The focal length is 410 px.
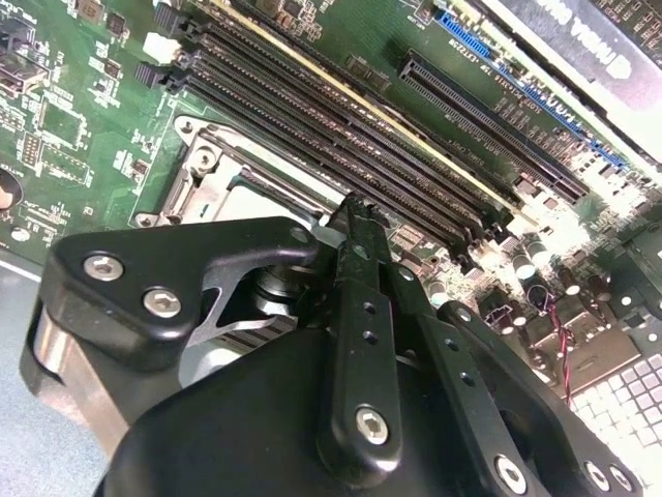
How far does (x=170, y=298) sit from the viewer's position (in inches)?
2.82

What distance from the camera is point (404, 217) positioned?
0.179m

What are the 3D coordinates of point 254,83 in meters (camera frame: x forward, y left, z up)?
(0.151, 0.027, 0.060)

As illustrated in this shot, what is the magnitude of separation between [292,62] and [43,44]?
3.68 inches

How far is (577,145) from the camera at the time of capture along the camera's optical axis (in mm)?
159

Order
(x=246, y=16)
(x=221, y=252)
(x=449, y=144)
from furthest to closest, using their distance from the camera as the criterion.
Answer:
1. (x=449, y=144)
2. (x=246, y=16)
3. (x=221, y=252)

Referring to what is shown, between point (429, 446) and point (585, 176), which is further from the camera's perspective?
point (585, 176)

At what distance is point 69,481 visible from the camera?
166 mm

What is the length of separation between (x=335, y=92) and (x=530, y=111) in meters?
0.073

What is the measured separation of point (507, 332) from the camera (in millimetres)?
215

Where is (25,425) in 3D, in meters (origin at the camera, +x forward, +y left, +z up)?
(0.171, 0.128, -0.075)

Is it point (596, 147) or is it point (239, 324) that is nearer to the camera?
point (239, 324)

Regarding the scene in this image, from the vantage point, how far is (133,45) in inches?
5.86

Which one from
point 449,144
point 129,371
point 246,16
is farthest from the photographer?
point 449,144

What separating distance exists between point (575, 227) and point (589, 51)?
0.123m

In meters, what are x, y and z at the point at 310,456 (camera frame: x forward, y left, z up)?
(0.061, 0.003, -0.031)

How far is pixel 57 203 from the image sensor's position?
193 millimetres

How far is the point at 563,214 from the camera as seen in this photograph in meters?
0.177

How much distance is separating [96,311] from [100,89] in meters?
0.129

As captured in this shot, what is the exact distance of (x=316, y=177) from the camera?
175 millimetres

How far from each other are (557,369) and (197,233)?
7.71 inches

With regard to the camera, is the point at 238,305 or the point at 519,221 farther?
the point at 519,221
